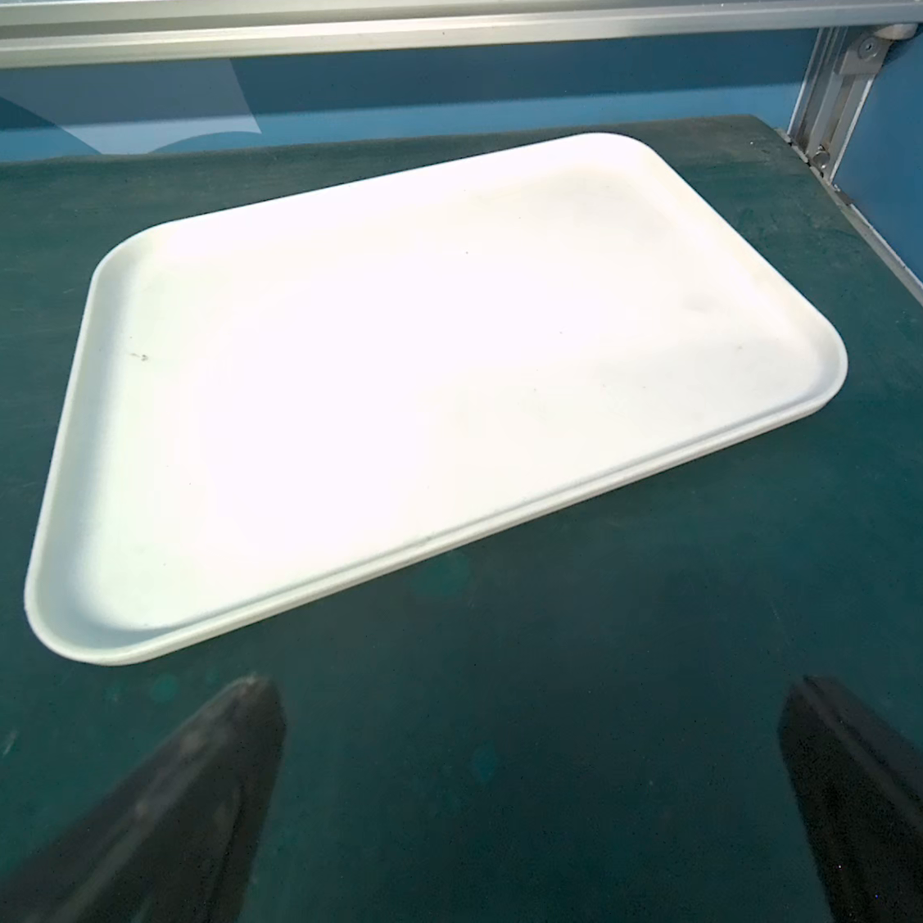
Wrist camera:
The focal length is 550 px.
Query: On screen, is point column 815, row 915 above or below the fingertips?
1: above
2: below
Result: 2
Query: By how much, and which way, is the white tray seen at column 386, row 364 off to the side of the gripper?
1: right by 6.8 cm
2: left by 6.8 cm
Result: 2
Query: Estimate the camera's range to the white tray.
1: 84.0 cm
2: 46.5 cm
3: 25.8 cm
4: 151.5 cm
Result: 3
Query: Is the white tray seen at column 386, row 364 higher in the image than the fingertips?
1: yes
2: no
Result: 1
